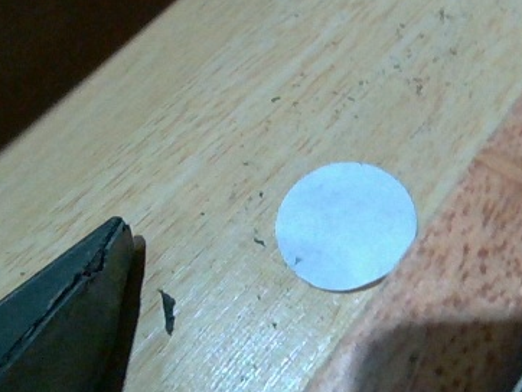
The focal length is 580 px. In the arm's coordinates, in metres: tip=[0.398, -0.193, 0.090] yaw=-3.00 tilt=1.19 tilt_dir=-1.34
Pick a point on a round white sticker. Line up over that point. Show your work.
Round white sticker: at (345, 226)
Going straight down, the gripper lands at: (362, 250)
Offset right in the image ≈ -0.003 m
Offset up in the image ≈ 0.003 m
Image right, in the arm's axes = (cos(yaw), sin(yaw)) = (cos(-3.00), sin(-3.00)) = (-0.990, -0.141)
Image up, in the arm's axes = (-sin(yaw), cos(yaw)) = (0.141, -0.990)
Move = offset right * image right + offset up * image up = -0.003 * (-0.990, -0.141) + 0.003 * (0.141, -0.990) = (0.003, -0.003) m
Target = tip + move = (0.398, -0.193) + (0.003, -0.003) = (0.401, -0.196) m
Length of the move = sqrt(0.003^2 + (-0.003)^2) = 0.004 m
Lined up to begin with (within 0.02 m)? 0.004 < 0.02, so yes
